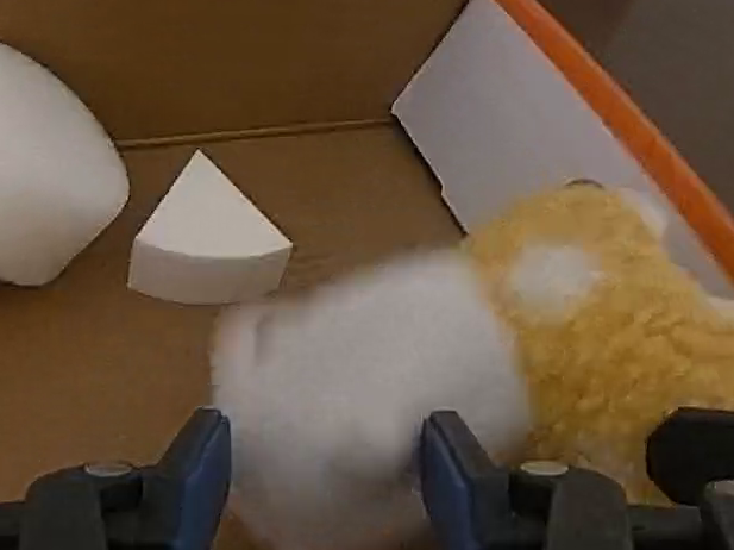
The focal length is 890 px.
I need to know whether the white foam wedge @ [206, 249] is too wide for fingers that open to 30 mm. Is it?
yes

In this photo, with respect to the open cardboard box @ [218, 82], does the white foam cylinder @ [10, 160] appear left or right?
left

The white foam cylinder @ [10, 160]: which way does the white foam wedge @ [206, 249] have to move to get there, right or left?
left

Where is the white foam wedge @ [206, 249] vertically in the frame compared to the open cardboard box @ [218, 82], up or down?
down

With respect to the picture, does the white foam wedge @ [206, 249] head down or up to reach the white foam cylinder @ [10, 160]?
up

